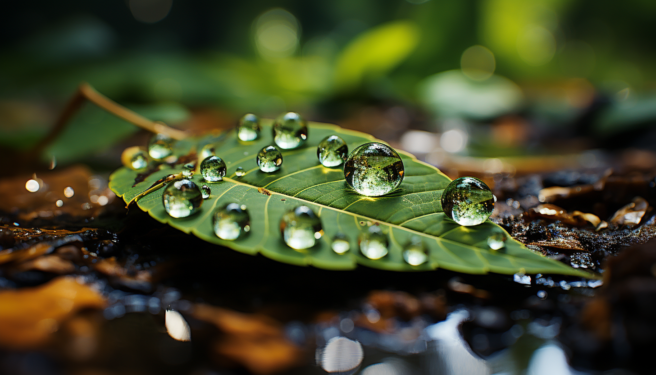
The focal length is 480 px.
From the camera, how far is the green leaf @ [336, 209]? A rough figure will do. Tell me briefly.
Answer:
The depth of the green leaf @ [336, 209] is 2 in.
